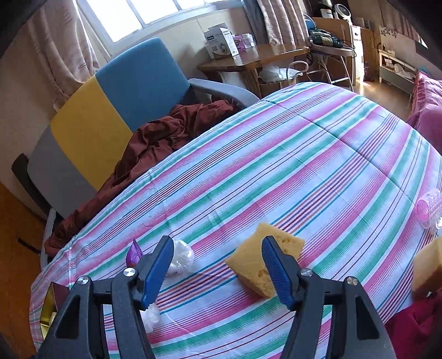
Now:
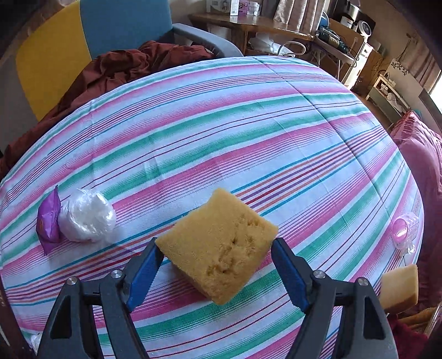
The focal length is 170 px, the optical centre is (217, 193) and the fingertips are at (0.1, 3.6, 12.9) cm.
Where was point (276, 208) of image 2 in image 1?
[305, 227]
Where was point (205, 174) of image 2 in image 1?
[252, 214]
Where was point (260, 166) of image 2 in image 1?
[289, 199]
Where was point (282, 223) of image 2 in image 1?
[311, 236]
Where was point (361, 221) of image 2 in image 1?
[382, 216]
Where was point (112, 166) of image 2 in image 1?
[184, 221]
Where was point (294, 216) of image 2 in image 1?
[320, 229]
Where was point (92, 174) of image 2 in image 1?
[169, 229]
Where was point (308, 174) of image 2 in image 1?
[327, 194]
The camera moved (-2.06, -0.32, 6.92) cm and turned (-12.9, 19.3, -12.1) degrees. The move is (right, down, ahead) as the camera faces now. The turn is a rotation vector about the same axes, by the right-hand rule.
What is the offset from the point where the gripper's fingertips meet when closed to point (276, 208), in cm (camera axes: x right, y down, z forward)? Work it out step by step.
Same point in image 1: (305, 227)
Lens distortion: too large to triangulate
Estimated depth ≈ 15.2 cm
Right of the camera ≈ 5.5 cm
Down from the camera ≈ 1.4 cm
From the fingertips = (right, down, depth) - fingertips = (5.5, 1.4, 15.2) - (0.1, 3.6, 12.9) = (5.4, -2.2, 2.3) cm
Is that point where the fingertips would close? no
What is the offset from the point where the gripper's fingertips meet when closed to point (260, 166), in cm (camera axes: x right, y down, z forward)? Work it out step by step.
Same point in image 1: (289, 199)
Lens distortion: too large to triangulate
Estimated depth ≈ 17.1 cm
Right of the camera = (x - centre x) × depth / focal length = (260 - 217) × 17.1 / 170 = 4.3 cm
Down from the camera = (y - centre y) × depth / focal length = (166 - 193) × 17.1 / 170 = -2.7 cm
From the fingertips = (right, down, depth) - fingertips = (4.3, -2.7, 17.1) - (0.1, 3.6, 12.9) = (4.2, -6.3, 4.2) cm
Is that point where the fingertips would close? no
